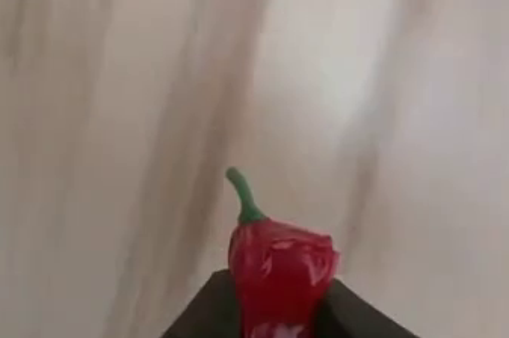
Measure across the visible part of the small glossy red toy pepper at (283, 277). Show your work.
True size ≈ 2.0 cm
Opposite edges: (233, 278), (334, 277)
Size in pixels = √((334 − 233)² + (278 − 277)²) = 101 px
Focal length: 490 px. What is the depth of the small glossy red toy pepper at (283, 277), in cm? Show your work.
Distance = focal length × true size ÷ size in pixels = 490 × 2.0 ÷ 101 = 9.7 cm
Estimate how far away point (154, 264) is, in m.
0.161
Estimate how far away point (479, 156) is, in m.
0.156
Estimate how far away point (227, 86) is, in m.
0.152
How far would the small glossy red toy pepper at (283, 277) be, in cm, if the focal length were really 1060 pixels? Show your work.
Distance = focal length × true size ÷ size in pixels = 1060 × 2.0 ÷ 101 = 21.0 cm
